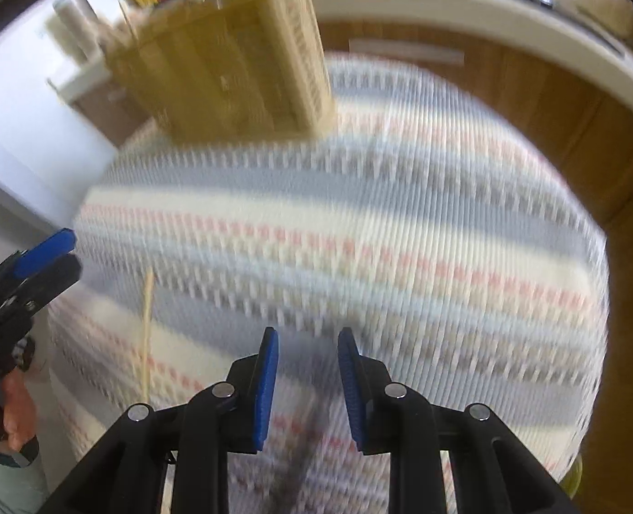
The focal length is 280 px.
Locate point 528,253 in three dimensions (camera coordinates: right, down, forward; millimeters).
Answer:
(154, -4, 162)

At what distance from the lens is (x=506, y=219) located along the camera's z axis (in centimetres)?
17.4

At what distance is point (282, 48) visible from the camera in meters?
0.144

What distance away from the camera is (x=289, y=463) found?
0.145 meters

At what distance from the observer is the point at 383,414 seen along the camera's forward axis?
0.070 meters

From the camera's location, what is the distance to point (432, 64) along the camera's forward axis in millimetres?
265

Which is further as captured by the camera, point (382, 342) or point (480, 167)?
point (480, 167)

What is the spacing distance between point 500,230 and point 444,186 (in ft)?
0.176

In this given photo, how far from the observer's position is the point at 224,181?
237 millimetres

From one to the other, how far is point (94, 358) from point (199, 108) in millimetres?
258

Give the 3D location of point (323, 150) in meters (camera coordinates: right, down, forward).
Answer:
(0.006, -0.091, 0.226)

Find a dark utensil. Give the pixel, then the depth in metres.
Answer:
(297, 462), 0.145 metres

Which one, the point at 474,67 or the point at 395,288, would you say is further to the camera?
the point at 474,67

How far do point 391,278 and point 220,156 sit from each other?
0.638ft

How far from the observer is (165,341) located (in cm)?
19.2

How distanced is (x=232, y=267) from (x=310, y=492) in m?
0.171

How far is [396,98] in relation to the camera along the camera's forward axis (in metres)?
0.236

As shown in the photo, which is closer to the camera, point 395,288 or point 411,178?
point 395,288
